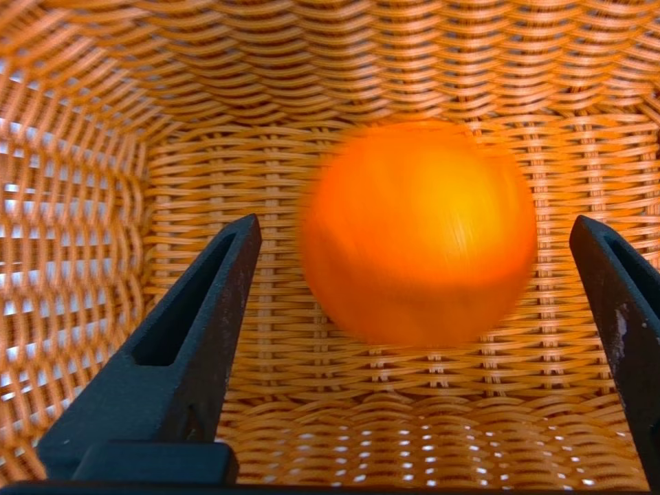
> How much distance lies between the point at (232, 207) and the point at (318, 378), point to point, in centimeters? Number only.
8.3
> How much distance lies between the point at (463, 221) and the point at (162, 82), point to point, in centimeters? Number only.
12.9
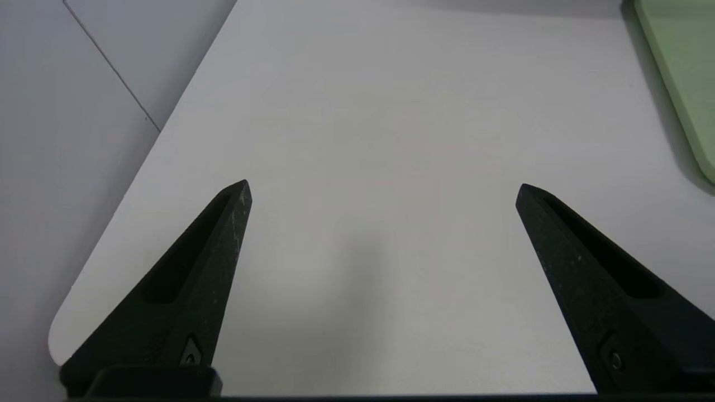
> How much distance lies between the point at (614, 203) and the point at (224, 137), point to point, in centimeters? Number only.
30.2
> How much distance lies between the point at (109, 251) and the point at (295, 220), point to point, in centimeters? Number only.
13.2
